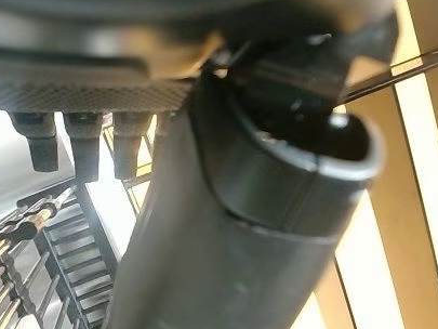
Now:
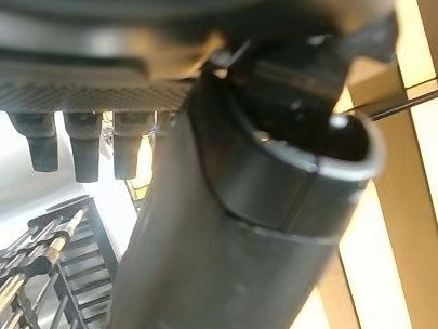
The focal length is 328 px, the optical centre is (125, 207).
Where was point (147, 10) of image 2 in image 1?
on the gripper
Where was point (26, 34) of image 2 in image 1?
on the gripper
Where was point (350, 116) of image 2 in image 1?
on the gripper
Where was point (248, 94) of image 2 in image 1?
on the gripper
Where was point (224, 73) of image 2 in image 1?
on the gripper
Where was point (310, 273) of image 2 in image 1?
on the gripper
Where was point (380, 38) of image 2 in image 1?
on the gripper
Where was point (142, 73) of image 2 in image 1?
on the gripper
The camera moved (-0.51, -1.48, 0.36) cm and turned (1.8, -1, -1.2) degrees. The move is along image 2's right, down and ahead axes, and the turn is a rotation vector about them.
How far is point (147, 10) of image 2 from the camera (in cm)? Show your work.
Match in image 1: it moves with the camera, so can't triangulate
Depth: about 4.7 cm
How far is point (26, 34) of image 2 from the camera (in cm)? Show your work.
Match in image 1: it moves with the camera, so can't triangulate
Depth: about 4.9 cm
